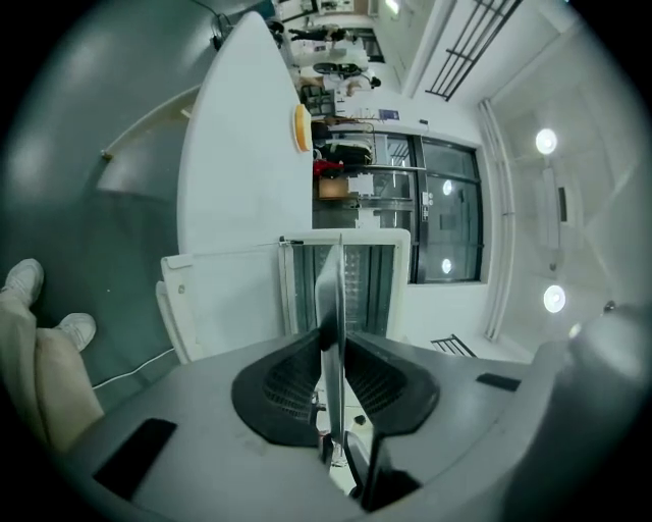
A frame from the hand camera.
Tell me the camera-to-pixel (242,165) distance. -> 0.18 m
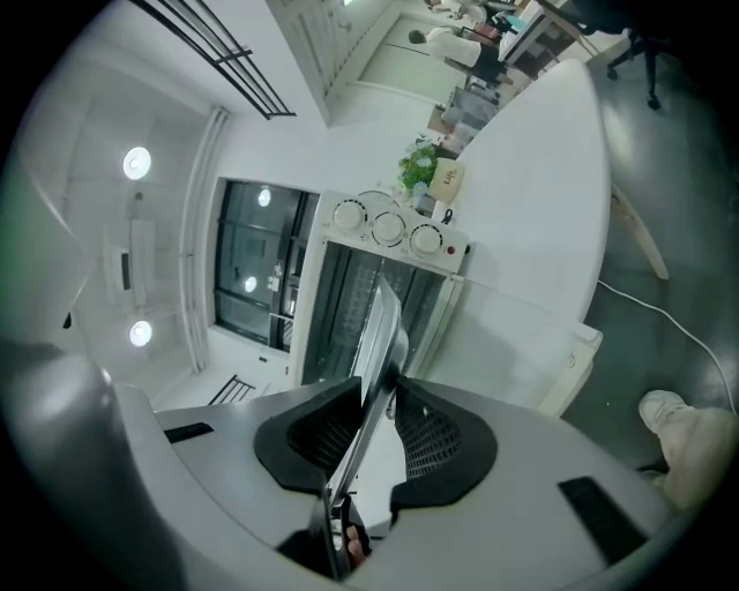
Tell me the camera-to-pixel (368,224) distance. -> 0.25 m
